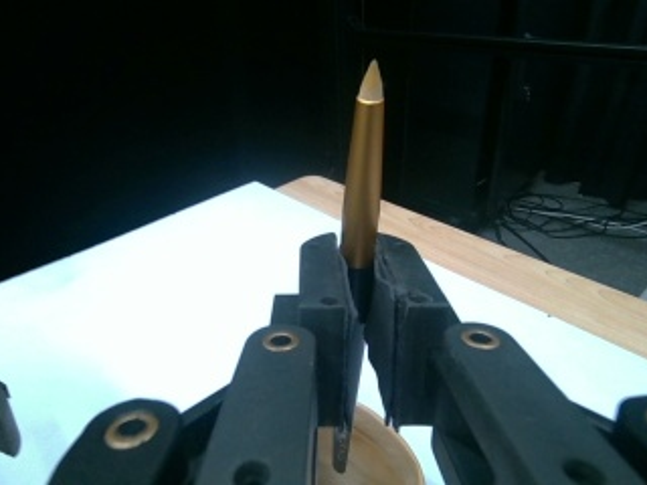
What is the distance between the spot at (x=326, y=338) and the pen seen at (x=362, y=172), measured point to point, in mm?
Estimated: 36 mm.
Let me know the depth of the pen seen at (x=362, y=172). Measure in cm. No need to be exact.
Roughly 9 cm.
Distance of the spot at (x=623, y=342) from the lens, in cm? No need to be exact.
About 35 cm from the camera.
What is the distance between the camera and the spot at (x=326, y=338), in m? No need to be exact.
Looks like 0.08 m.
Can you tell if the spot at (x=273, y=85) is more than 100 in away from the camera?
nope
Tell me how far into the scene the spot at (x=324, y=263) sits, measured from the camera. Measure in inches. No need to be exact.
4 in, roughly.
